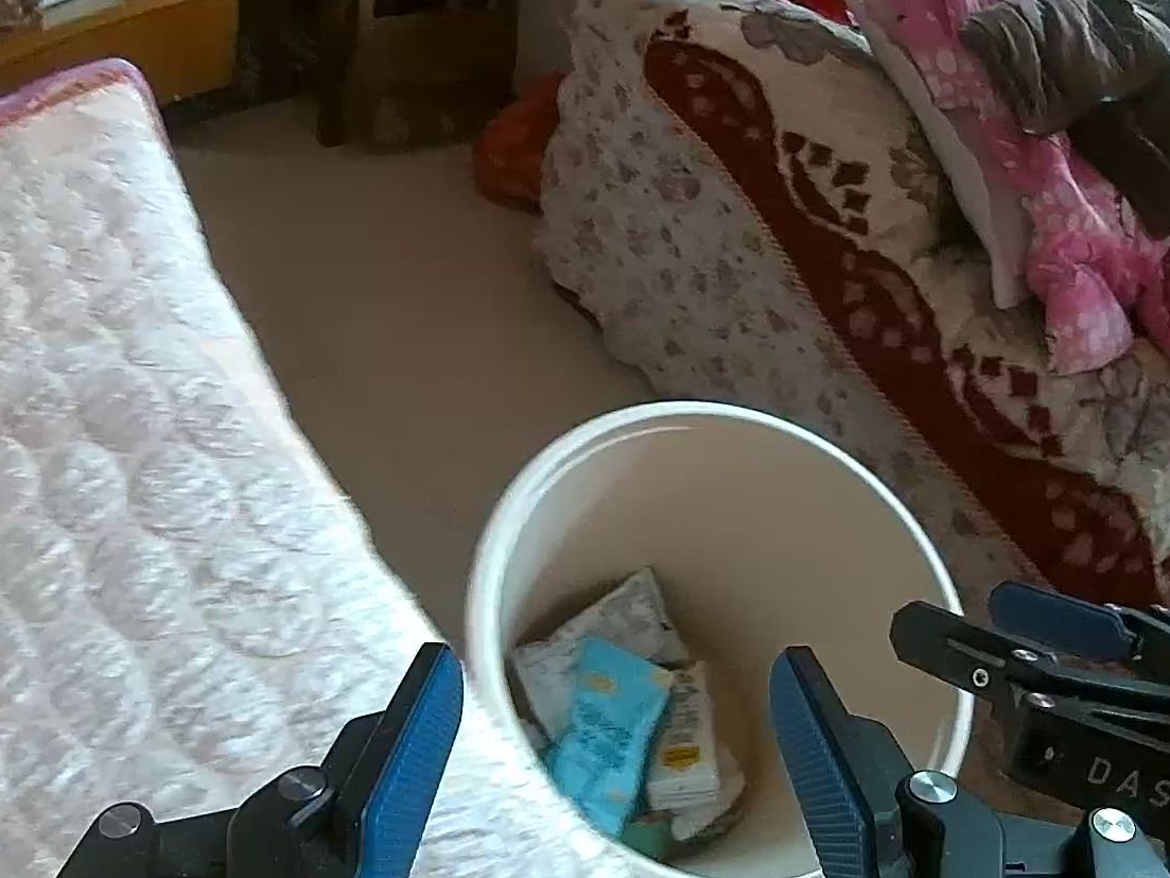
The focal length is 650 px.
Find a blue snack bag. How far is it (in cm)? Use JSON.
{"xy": [621, 699], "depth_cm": 42.0}
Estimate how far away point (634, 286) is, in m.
0.790
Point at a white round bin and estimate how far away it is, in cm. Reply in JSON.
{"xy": [773, 540], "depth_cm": 42.0}
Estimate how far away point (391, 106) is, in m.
1.048
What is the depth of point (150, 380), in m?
0.190
